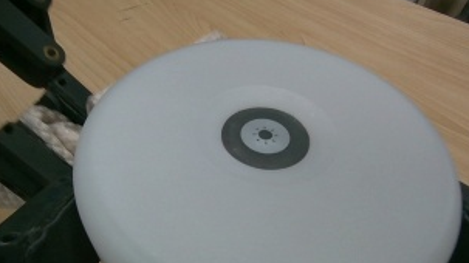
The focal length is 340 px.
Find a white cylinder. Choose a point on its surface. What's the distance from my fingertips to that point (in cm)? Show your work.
Where the fingertips would meet: at (247, 180), depth ~ 11.2 cm
White cylinder: at (268, 194), depth ~ 6.1 cm
Forward = object depth - fingertip depth = 6.1 - 11.2 = -5.1 cm
Right of the fingertips ~ 0.0 cm
Down from the fingertips ~ 0.0 cm
Total distance = sqrt(forward**2 + right**2 + down**2) = sqrt((-5.1)**2 + 0.0**2 + 0.0**2) = 5.1 cm
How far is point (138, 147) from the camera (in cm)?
6.7
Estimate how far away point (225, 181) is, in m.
0.062
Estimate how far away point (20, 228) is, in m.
0.062
